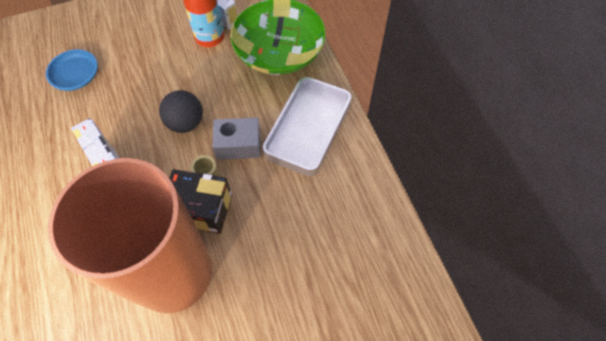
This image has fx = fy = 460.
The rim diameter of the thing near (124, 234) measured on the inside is 11.5 centimeters.
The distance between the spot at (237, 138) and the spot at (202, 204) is 12.2 centimeters.
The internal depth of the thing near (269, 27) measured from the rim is 4.7 centimeters.
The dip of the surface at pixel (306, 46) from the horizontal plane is 33°.
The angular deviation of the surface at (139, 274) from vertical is 0°.
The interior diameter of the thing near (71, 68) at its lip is 7.9 centimeters.
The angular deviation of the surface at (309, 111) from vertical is 90°.
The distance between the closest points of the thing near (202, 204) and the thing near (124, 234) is 0.9 centimeters.
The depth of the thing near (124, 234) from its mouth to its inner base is 21.4 centimeters.
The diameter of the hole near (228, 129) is 2.5 centimeters.
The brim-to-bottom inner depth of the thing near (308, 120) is 1.9 centimeters.
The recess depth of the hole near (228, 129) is 2.9 centimeters.
